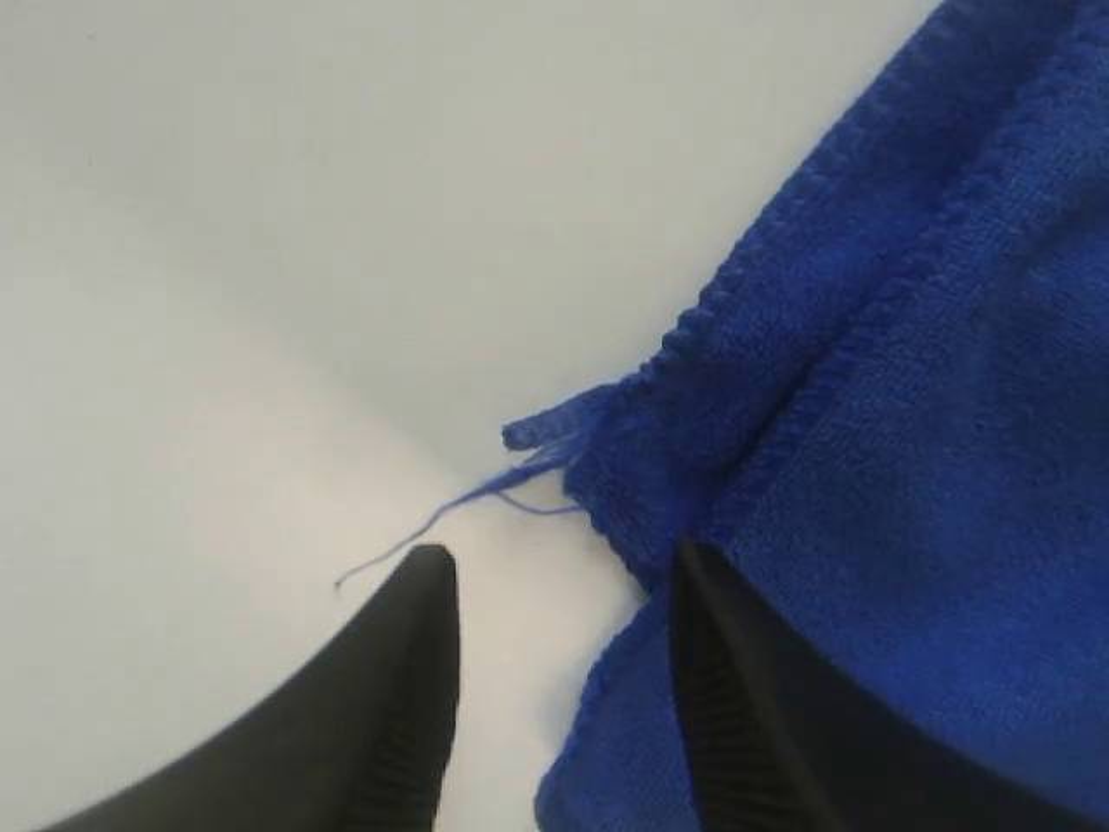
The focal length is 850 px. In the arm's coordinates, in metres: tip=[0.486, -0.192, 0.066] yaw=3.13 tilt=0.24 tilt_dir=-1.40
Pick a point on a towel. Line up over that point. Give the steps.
Towel: at (901, 435)
Going straight down, the gripper lands at: (568, 530)
Error right in the picture ≈ 0.055 m
Error up in the picture ≈ 0.020 m
Picture right, in the arm's axes = (cos(yaw), sin(yaw)) = (cos(3.13), sin(3.13)) = (-1.000, 0.012)
Picture up, in the arm's axes = (-sin(yaw), cos(yaw)) = (-0.012, -1.000)
Move = error right × picture right + error up × picture up = 0.055 × (-1.000, 0.012) + 0.020 × (-0.012, -1.000) = (-0.055, -0.019) m
New position = tip + move = (0.486, -0.192) + (-0.055, -0.019) = (0.431, -0.211) m
Length of the move = √((-0.055)² + (-0.019)²) = 0.058 m
Lined up already (within 0.02 m)? 0.058 ≥ 0.02, so no
